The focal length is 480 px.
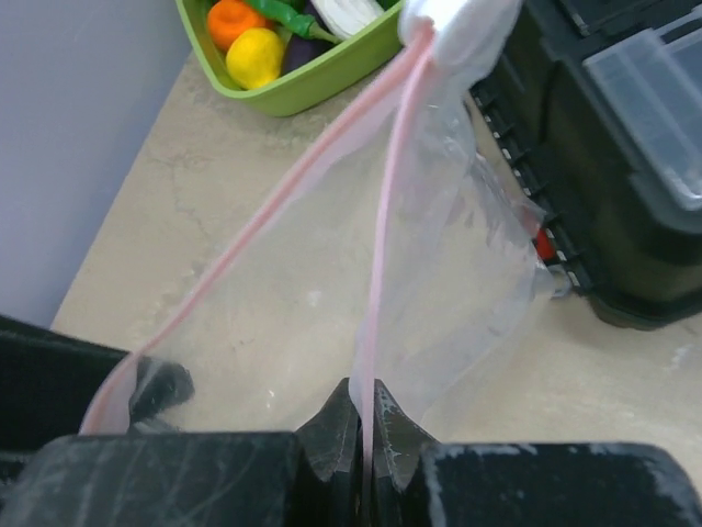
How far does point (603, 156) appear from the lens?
251mm

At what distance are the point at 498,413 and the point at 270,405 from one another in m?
0.222

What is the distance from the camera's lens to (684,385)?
364 mm

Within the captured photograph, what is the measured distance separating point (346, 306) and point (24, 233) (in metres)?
0.414

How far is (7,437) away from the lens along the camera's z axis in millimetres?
161

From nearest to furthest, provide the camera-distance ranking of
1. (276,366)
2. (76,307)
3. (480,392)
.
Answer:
(480,392) → (276,366) → (76,307)

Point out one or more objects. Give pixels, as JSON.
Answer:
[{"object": "pink zipper", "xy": [385, 198]}]

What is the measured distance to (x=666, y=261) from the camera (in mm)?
232

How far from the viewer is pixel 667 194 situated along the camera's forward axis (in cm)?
22.1

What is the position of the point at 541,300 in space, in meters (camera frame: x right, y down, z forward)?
(0.170, 0.033, 0.416)

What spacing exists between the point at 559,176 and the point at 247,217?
1.187 ft

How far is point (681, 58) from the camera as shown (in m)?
0.239

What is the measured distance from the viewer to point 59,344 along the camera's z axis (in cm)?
15.6

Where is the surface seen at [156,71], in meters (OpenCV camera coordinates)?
(-0.275, -0.270, 0.682)

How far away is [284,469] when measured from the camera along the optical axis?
33 mm

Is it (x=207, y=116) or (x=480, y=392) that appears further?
(x=207, y=116)

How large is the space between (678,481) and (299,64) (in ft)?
1.903

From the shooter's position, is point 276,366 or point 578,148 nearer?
point 578,148
